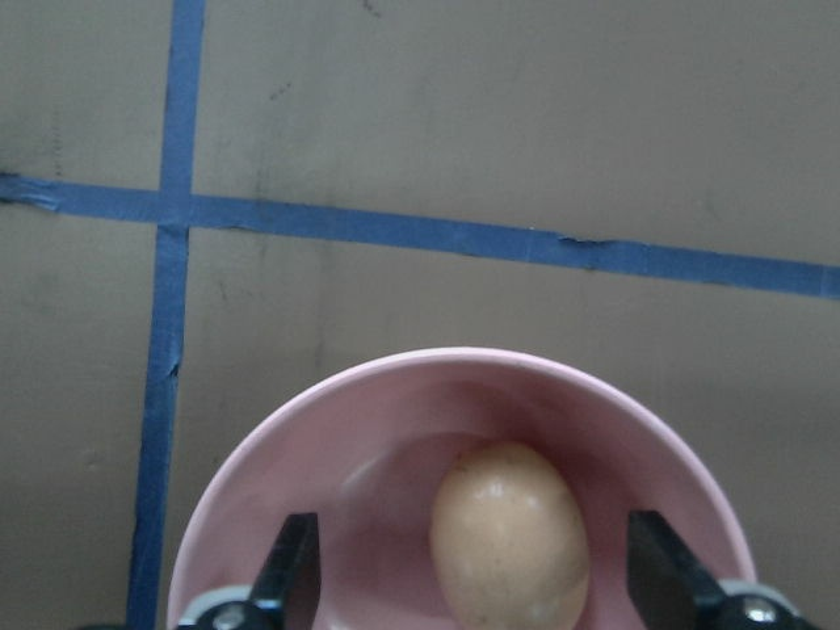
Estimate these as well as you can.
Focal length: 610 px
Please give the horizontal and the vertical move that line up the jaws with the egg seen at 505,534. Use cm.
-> 0.9 centimeters to the right, 0.2 centimeters up
